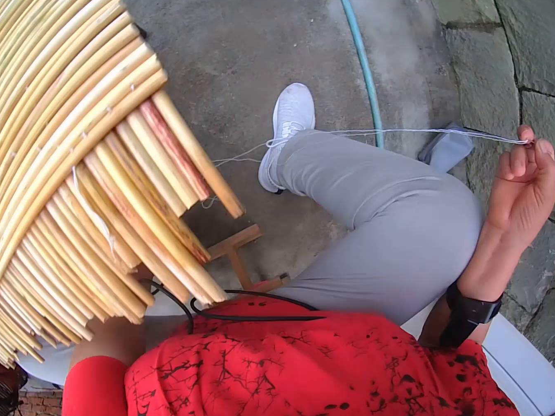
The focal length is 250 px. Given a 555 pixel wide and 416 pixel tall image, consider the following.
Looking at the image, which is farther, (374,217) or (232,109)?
(232,109)

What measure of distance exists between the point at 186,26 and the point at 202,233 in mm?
516

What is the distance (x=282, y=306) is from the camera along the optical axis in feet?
1.061

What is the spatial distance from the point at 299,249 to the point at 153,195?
0.636 meters

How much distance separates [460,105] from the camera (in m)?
0.602

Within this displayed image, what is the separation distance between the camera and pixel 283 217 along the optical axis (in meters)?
0.670

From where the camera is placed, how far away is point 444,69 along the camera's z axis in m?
0.557

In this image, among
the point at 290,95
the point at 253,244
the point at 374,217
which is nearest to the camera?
the point at 374,217

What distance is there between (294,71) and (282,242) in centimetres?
45.7

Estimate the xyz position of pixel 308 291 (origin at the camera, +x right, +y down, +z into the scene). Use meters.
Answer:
(0.044, 0.118, 0.341)

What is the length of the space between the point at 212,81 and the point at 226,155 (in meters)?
0.180

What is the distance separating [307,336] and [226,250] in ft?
1.587

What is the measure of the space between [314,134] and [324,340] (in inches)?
13.52

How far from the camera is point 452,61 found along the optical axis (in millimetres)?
534

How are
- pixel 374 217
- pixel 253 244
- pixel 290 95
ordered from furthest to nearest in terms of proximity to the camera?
pixel 253 244 > pixel 290 95 > pixel 374 217

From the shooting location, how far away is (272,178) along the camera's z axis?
21.03 inches

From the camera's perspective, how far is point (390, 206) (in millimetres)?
275

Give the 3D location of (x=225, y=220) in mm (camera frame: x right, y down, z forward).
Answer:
(-130, 32, 628)

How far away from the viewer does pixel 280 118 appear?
537 millimetres

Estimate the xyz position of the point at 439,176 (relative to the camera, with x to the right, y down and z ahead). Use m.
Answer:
(0.184, -0.037, 0.245)

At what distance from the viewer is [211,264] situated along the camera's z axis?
66.8 cm
